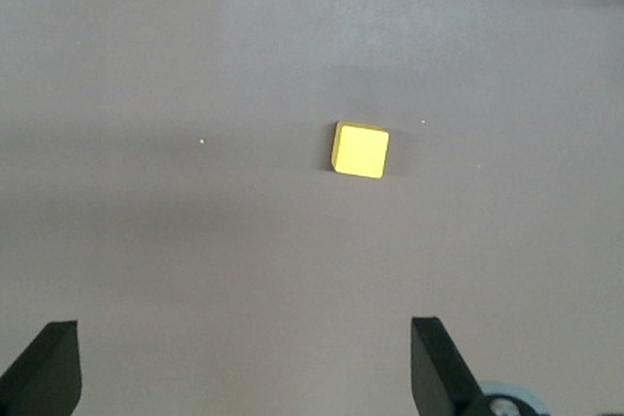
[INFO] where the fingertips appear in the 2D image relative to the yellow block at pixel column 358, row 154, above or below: Below.
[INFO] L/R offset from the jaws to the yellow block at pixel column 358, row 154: 9.3 centimetres to the right.
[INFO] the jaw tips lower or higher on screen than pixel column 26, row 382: Higher.
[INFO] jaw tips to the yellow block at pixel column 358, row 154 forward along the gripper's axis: 42.3 centimetres.
